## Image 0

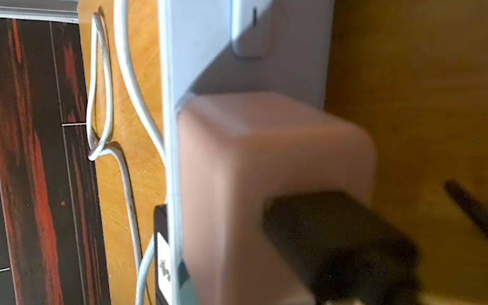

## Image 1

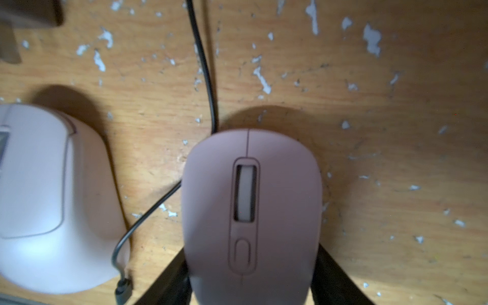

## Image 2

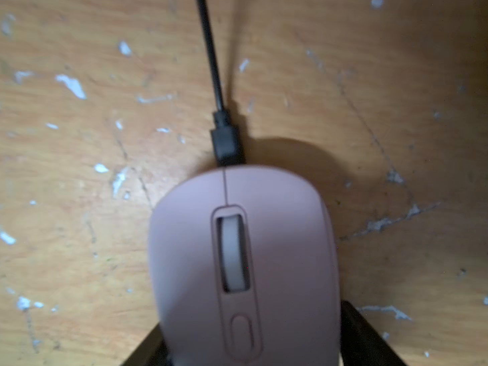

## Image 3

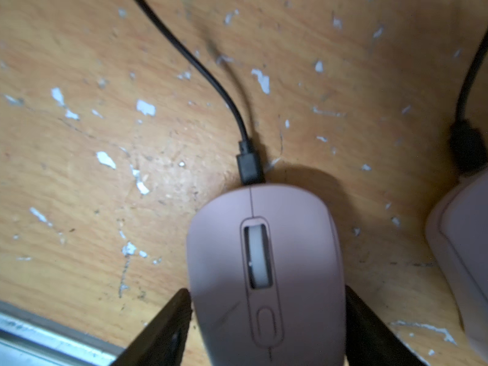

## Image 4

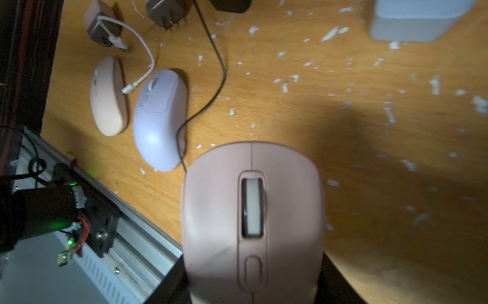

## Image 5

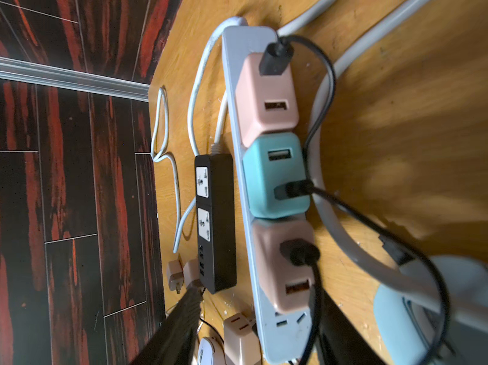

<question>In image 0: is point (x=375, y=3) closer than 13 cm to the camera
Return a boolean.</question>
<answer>true</answer>
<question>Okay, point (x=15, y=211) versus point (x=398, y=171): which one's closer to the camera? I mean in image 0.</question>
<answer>point (x=398, y=171)</answer>
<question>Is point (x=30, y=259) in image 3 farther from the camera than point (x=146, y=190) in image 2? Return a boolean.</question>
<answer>true</answer>
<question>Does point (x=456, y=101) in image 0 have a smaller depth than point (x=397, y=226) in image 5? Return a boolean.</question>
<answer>true</answer>
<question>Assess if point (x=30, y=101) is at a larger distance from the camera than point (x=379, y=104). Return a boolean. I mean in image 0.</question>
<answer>true</answer>
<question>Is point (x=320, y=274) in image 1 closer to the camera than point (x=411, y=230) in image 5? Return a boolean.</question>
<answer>true</answer>
